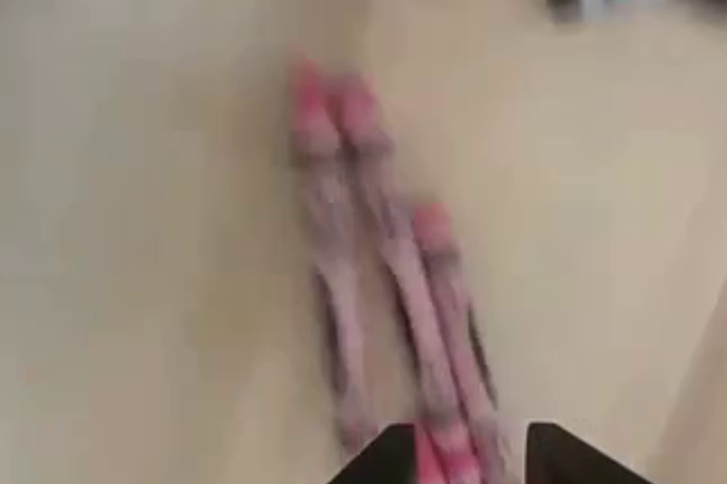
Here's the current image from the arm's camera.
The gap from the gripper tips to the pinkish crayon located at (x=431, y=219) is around 6.3 centimetres.
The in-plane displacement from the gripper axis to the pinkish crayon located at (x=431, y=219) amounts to 0.6 centimetres to the left and 2.2 centimetres up.
